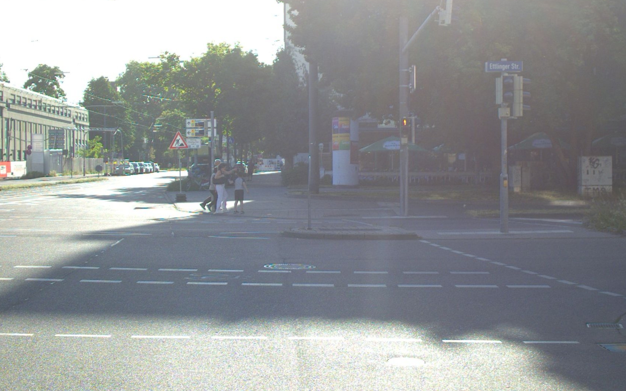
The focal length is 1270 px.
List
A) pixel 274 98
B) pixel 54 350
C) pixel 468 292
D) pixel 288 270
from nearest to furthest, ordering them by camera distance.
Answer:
pixel 54 350
pixel 468 292
pixel 288 270
pixel 274 98

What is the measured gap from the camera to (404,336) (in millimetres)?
11869

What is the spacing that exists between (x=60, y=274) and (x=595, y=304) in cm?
717

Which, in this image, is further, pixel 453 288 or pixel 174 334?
pixel 453 288

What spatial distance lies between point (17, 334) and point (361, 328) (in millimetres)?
3257

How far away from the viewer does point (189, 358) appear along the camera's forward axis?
33.8 feet

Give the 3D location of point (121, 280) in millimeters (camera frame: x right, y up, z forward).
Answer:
(-2498, -1104, 16514)

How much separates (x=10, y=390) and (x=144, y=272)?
9099 millimetres

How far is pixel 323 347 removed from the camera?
11019mm

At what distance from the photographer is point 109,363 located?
32.5 ft

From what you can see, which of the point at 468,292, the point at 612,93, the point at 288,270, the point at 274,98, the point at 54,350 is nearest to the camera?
the point at 54,350

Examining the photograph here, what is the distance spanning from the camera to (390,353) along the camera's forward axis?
35.4 ft

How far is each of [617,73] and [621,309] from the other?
3303 centimetres

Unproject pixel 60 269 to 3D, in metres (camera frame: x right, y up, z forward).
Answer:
(-3.55, -1.04, 17.84)

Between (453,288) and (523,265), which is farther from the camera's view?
(523,265)

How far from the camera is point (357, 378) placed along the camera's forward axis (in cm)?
954

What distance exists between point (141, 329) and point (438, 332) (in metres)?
2.82

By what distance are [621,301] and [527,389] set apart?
6.22m

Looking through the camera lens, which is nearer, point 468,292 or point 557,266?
point 468,292

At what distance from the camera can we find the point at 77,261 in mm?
19176

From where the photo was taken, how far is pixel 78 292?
15.0 meters

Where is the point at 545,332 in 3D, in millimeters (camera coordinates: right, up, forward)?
(2268, -1324, 12428)

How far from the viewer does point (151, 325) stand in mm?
12338
